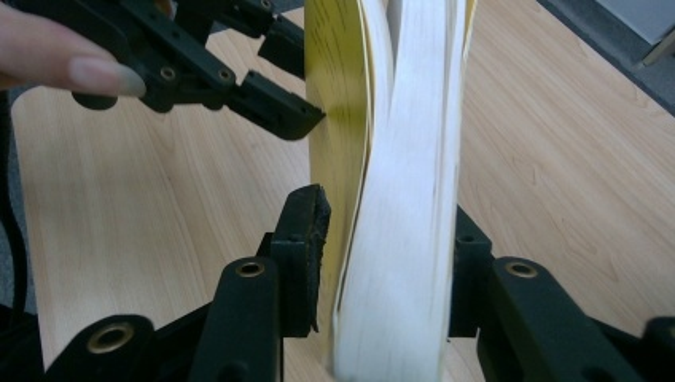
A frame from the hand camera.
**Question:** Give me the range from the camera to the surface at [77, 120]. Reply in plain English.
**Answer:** In this image, the depth of the surface at [77, 120] is roughly 33.3 cm.

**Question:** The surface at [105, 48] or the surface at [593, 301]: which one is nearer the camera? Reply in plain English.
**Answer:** For the surface at [105, 48] versus the surface at [593, 301], closer to the camera is the surface at [105, 48].

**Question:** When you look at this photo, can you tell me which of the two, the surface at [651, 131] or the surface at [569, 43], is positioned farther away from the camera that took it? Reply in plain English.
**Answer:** Of the surface at [651, 131] and the surface at [569, 43], the more remote from the camera is the surface at [569, 43].

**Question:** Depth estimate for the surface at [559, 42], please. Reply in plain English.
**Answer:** From the lens, the surface at [559, 42] is about 40.3 cm away.

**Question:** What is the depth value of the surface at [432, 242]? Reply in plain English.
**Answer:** The distance from the camera to the surface at [432, 242] is 6.6 cm.

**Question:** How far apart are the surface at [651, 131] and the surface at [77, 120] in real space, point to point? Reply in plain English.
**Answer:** distance from the surface at [651, 131] to the surface at [77, 120] is roughly 57.0 cm

